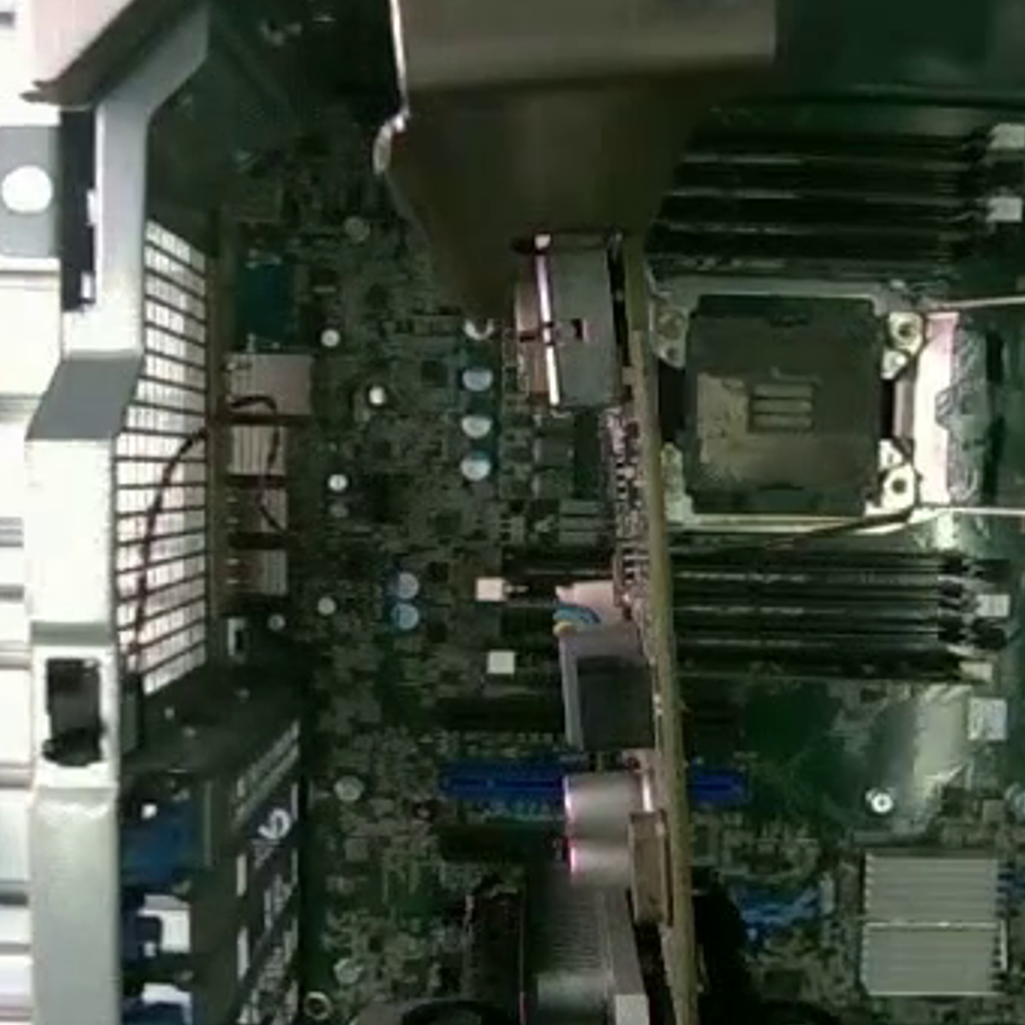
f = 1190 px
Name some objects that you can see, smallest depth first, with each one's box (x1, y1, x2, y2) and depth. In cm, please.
black memory slot: [649, 219, 965, 274], 35.2 cm
silver heatsink: [860, 854, 1001, 998], 36.4 cm

